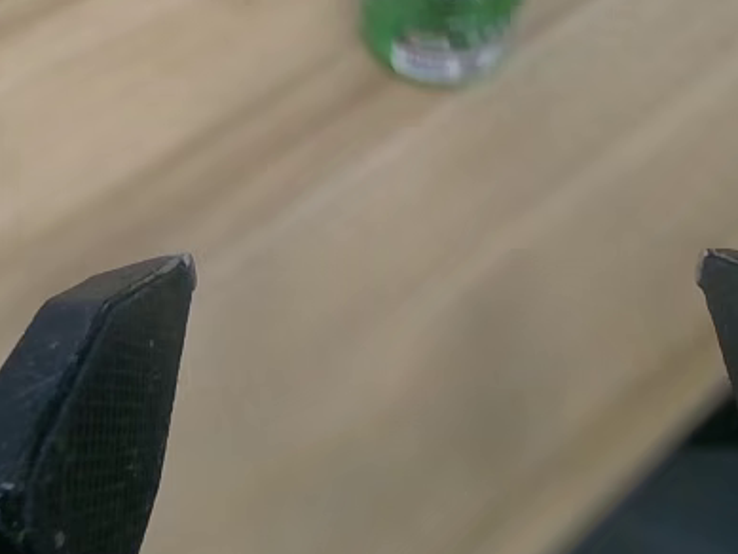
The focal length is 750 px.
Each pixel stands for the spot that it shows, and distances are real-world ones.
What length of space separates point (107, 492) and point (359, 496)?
10.0cm

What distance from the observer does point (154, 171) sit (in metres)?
0.197

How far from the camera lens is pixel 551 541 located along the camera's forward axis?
0.166 meters

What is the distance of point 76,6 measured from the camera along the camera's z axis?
219 mm

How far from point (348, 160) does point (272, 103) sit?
0.091ft

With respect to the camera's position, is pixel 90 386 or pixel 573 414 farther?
pixel 573 414

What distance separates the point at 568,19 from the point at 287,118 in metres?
0.086

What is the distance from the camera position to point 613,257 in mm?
185

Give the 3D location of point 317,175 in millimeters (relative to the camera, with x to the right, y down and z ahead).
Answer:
(-13, -27, 195)

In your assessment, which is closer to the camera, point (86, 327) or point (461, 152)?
point (86, 327)

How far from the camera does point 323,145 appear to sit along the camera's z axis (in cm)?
19.8

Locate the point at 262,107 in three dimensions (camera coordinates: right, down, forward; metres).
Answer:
(-0.029, -0.046, 0.203)

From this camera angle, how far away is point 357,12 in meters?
0.215

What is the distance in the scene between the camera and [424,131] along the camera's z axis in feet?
0.654

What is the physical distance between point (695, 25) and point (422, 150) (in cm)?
9.1

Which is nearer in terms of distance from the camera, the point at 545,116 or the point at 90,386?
the point at 90,386

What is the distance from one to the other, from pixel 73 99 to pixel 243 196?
0.191 feet

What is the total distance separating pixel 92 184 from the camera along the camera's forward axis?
196 millimetres

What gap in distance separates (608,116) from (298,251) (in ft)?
0.297

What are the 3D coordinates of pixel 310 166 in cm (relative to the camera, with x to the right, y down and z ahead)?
(-1.6, -2.9, 19.6)

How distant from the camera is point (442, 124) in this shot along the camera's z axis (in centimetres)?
20.0
